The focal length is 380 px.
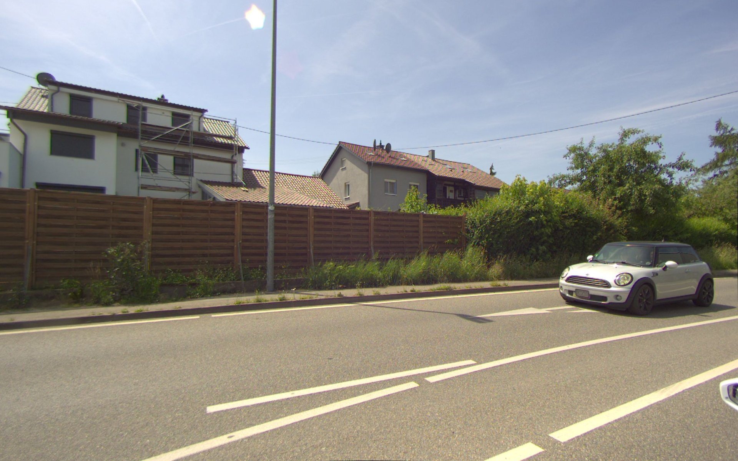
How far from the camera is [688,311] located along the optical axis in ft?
24.6

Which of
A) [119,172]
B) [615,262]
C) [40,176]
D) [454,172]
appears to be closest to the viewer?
[615,262]

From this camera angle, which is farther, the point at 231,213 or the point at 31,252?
the point at 231,213

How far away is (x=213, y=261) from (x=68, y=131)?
623 inches

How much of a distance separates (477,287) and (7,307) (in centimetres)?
965

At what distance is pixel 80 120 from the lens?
60.1 feet

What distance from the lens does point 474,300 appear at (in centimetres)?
840

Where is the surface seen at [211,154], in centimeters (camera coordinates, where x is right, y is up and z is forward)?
(-962, 455, 2269)

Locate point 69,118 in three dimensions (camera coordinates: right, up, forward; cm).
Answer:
(-1444, 527, 1808)

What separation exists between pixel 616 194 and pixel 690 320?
39.0ft

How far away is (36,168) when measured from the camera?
703 inches

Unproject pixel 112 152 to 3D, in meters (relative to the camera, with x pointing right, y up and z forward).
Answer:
(-13.39, 4.03, 19.58)

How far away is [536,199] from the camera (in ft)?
43.6

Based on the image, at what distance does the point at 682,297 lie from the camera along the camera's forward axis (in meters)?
9.07

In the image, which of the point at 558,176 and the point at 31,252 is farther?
the point at 558,176

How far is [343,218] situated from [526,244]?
22.8 feet

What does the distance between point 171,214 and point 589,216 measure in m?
14.5

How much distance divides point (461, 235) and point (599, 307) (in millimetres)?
5661

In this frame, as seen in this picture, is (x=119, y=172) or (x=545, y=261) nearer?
(x=545, y=261)

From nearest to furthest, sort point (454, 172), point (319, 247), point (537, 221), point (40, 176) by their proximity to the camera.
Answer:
point (319, 247)
point (537, 221)
point (40, 176)
point (454, 172)

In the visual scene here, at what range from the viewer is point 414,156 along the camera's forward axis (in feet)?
127

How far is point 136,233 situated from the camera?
799cm

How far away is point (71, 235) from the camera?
742 centimetres
